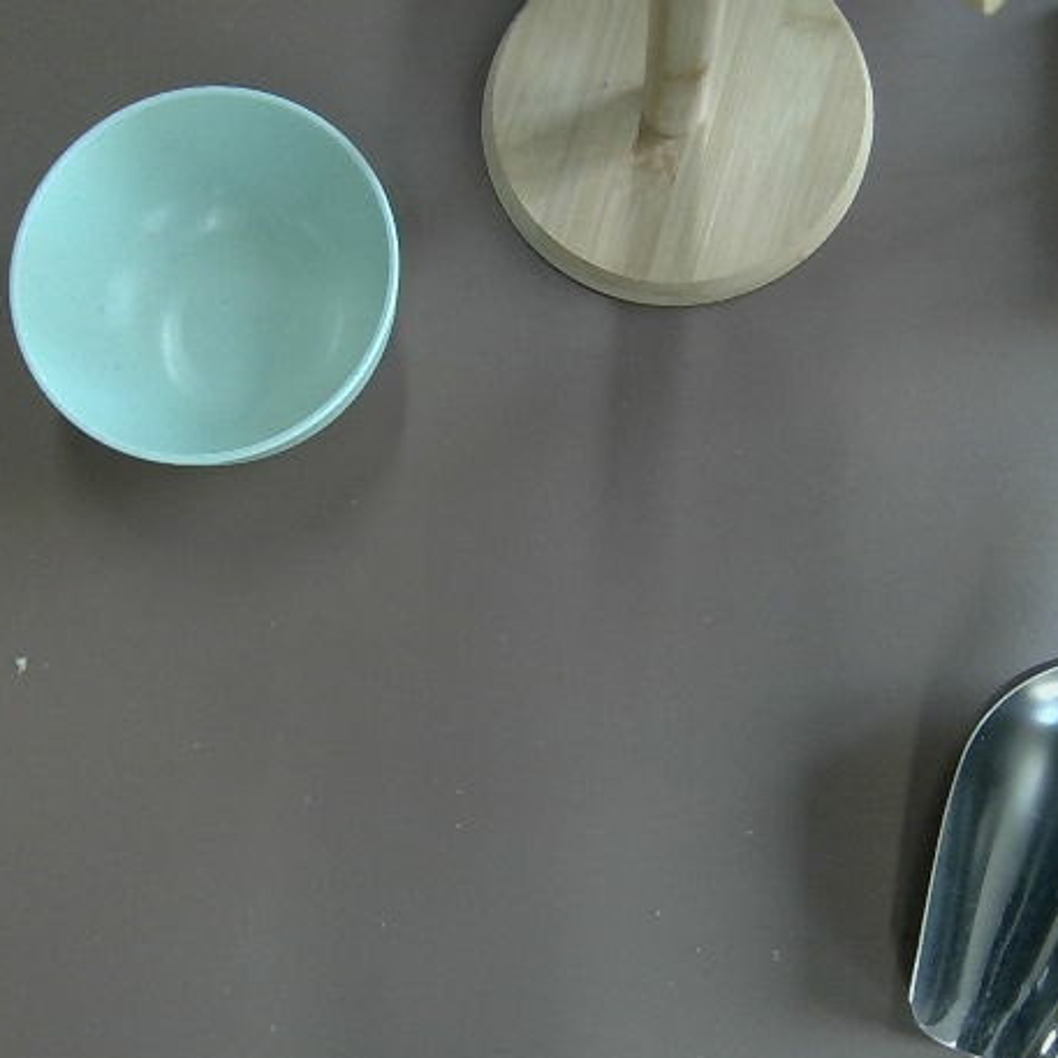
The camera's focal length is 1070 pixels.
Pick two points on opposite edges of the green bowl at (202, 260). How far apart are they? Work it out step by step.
Real span: about 13.3 cm
Edge pixels: (10, 276), (397, 276)
Span in the image = 397 - 10 = 387 px
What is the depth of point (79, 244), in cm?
38.3
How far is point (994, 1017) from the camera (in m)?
0.355
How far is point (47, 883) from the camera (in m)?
0.393
